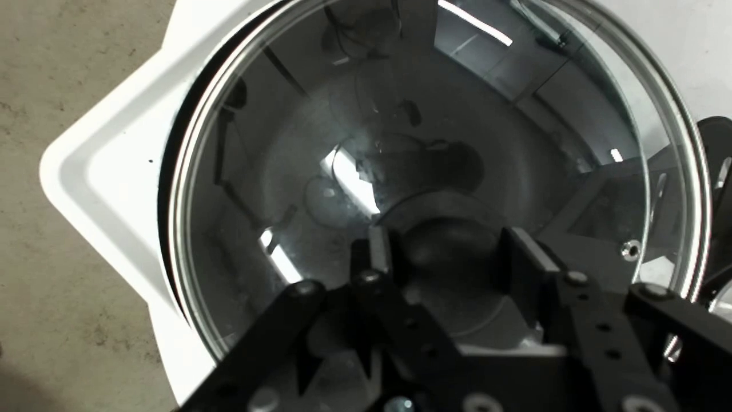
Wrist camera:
Q1. How far would I have to move to get from the surface at 76,233 to the surface at 52,266 in a straight line (cm)? Leave out the unit.
A1. 13

Q2. How far is the surface at 247,163 from where the picture was taken (cm)? Leave out the unit.
A2. 22

Q3. quick q: the surface at 76,233 farther from cam than the surface at 537,140?
A3. yes

Q4. I'm checking: the surface at 637,163 further than 30 centimetres from the camera?
A4. no

